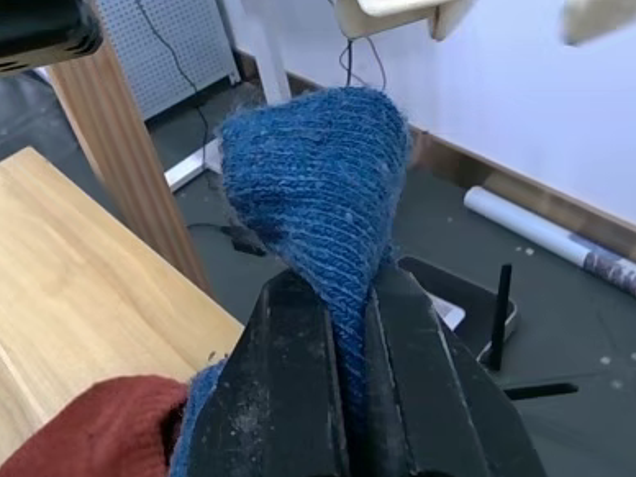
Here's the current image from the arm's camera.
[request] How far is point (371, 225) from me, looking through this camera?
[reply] Estimated at 8.3 cm.
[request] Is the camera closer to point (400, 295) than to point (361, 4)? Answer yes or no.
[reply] yes
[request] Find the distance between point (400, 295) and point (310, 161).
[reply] It comes to 2.3 cm.
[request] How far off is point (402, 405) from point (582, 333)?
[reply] About 100.4 cm, straight-line.
